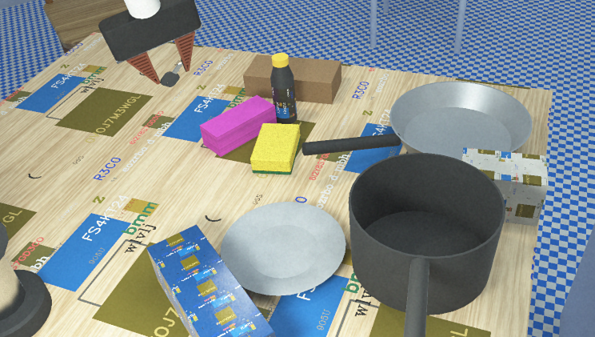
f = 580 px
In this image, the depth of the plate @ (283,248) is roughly 857 mm.
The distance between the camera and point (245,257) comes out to 846 mm.
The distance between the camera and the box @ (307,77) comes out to 1138 mm.
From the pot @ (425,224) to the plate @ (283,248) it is 218 mm.
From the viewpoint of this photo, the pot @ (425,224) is 874 mm away.
